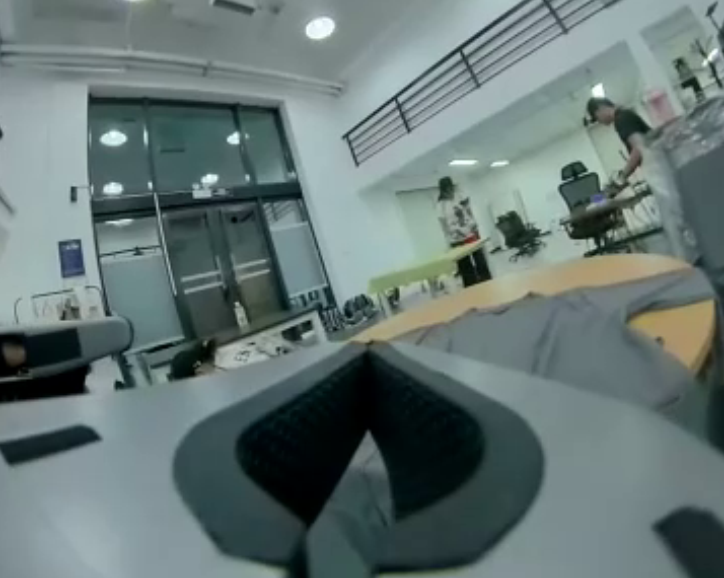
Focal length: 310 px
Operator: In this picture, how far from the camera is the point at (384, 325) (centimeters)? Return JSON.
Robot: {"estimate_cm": 115.8}
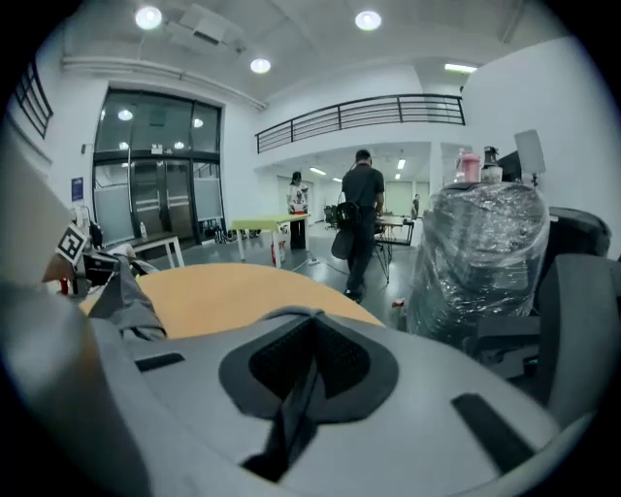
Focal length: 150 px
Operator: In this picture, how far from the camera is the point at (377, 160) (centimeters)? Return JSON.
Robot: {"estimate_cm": 405.7}
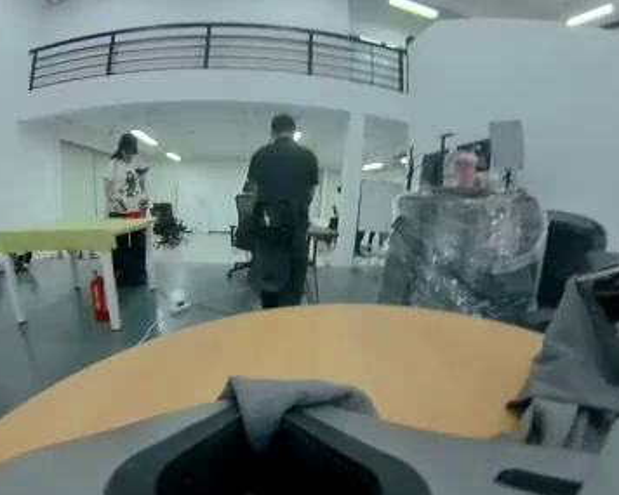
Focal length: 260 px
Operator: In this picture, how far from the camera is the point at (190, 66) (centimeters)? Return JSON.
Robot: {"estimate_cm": 318.3}
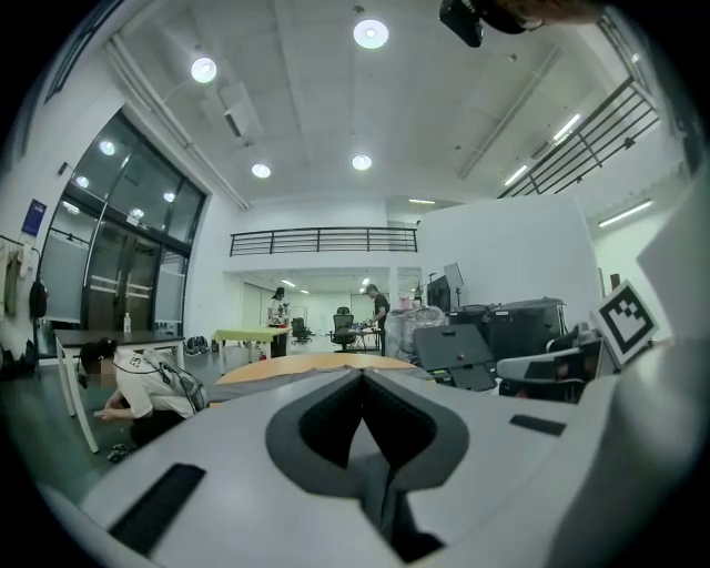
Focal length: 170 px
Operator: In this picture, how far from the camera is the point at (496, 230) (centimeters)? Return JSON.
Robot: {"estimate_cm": 198.6}
